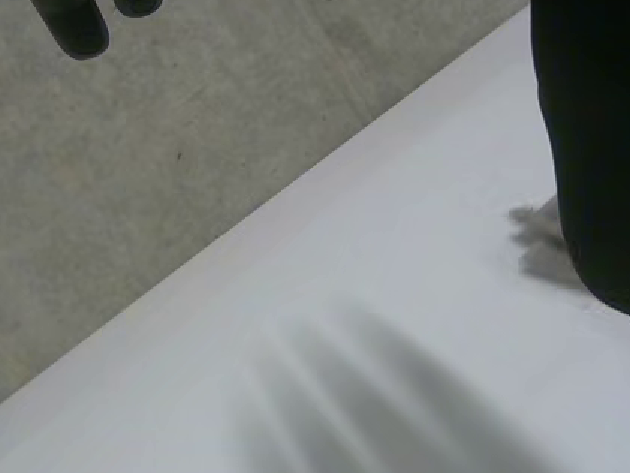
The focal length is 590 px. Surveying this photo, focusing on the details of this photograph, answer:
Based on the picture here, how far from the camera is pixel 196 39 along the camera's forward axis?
623 millimetres

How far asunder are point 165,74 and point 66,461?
1.259 ft

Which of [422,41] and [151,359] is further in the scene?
[422,41]

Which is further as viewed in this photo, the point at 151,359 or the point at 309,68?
the point at 309,68

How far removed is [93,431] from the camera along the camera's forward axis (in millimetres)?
459

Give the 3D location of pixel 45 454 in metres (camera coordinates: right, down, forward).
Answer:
(-0.212, 0.171, 0.472)

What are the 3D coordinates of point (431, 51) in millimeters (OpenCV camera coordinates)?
(145, -230, 714)

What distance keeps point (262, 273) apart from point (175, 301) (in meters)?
0.111

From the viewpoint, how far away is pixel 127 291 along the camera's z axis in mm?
648

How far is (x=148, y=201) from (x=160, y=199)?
0.042 ft

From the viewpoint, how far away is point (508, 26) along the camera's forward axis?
71.7cm

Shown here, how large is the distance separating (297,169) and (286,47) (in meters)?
0.141

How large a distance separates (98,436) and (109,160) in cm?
29.0

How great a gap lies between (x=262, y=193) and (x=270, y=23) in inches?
7.58

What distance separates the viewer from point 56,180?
605 millimetres

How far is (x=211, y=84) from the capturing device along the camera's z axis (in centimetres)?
63.7

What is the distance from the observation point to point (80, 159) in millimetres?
609

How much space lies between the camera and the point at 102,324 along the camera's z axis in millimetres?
645

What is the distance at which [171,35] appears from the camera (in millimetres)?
614

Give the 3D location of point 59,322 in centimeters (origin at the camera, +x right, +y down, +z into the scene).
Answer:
(-27.3, 9.1, 63.3)
